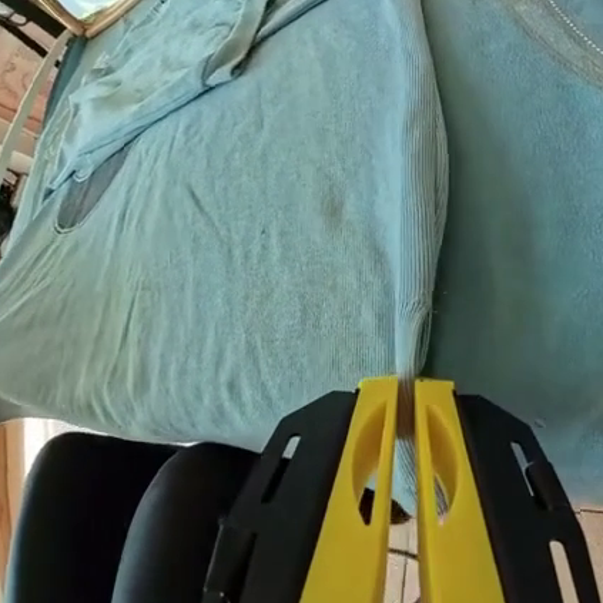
In this image, the depth of the blue long-sleeve shirt @ (255, 227) is roughly 340 mm.
From the lens, the spot at (173, 113) is about 512 mm away.
The camera depth at the spot at (458, 295) is 221 mm.
The spot at (341, 348) appears at a camera distance of 256 mm.
In camera coordinates, the spot at (588, 359) has a depth of 167 mm.
Taking depth into account, the blue long-sleeve shirt @ (255, 227) and the spot at (458, 295) are 183 mm apart.
Along the camera's viewing axis, the spot at (523, 63) is 247 mm out.
Comparing the spot at (495, 358) and the spot at (53, 277), the smaller distance from the camera belongs to the spot at (495, 358).
